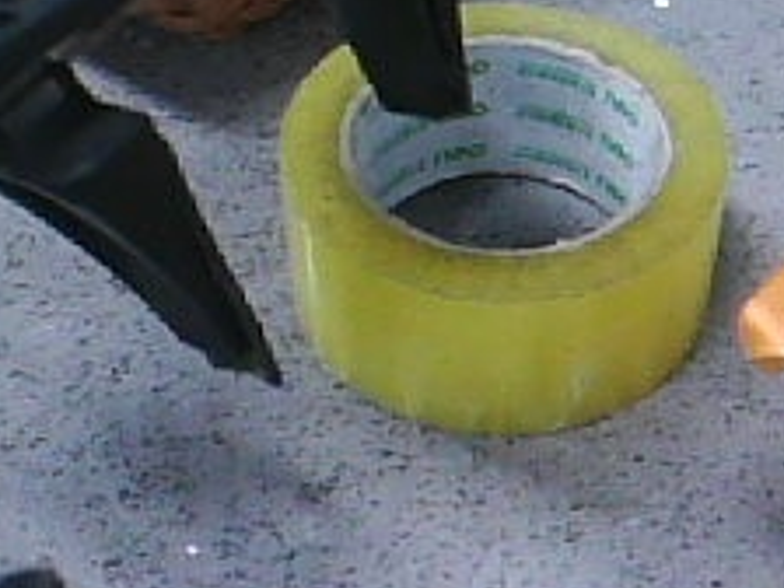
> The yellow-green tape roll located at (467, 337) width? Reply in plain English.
Probably around 0.101 m.
